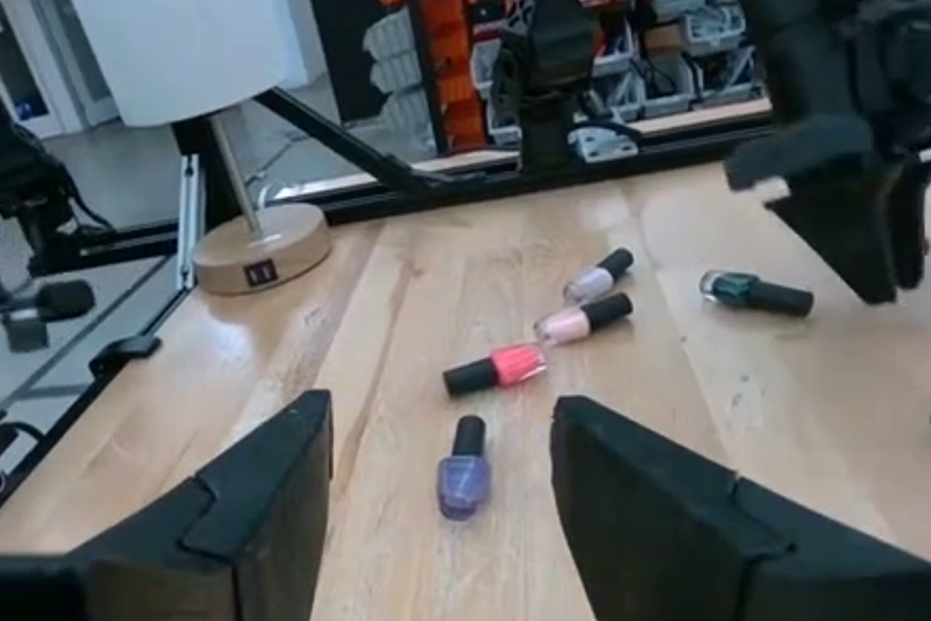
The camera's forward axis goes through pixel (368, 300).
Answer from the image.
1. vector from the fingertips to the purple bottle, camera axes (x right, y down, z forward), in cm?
(3.5, 6.3, 22.4)
